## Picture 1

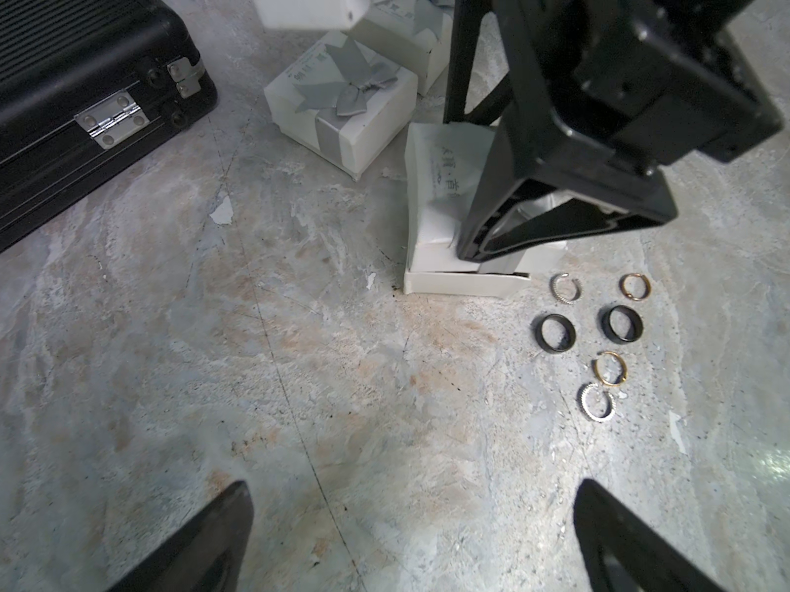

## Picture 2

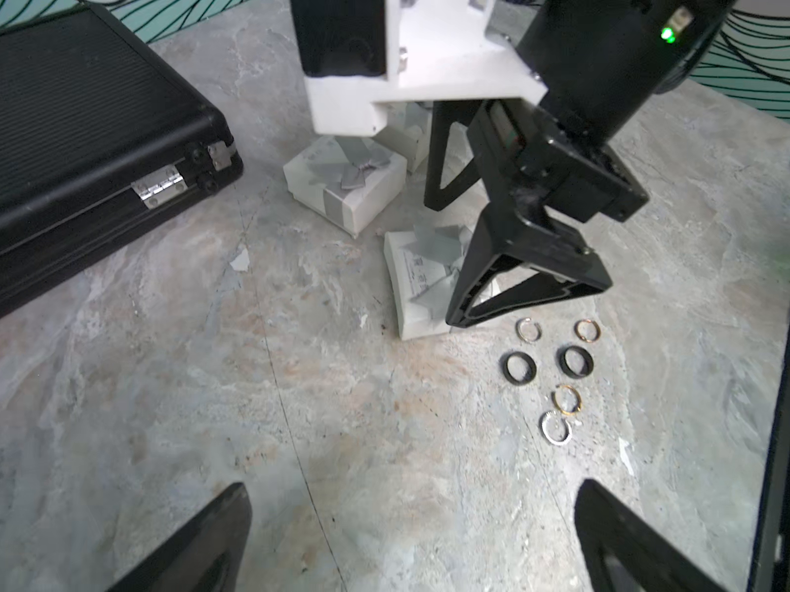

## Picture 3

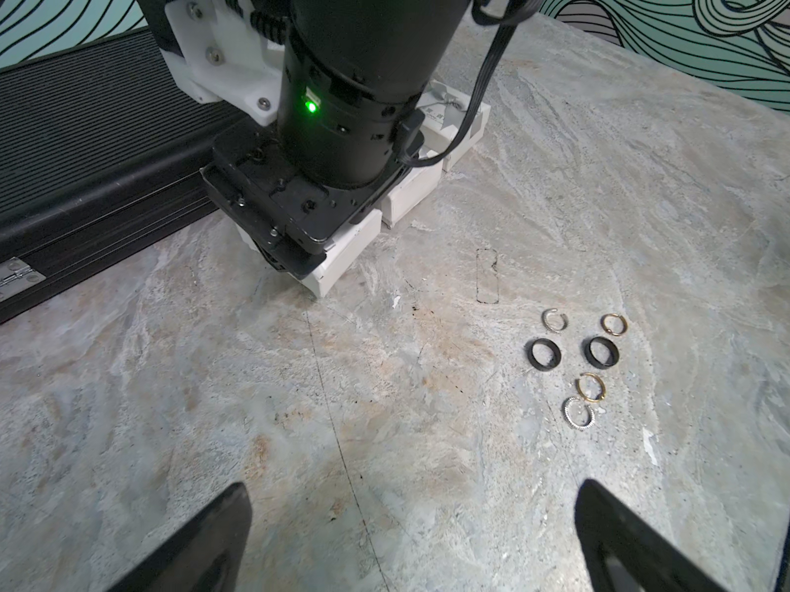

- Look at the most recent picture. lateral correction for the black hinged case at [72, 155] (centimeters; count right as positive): -26
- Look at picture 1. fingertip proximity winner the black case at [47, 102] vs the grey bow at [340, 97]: grey bow
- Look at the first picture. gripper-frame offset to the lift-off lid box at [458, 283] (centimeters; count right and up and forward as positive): (3, 1, 12)
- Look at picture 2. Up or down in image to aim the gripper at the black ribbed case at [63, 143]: up
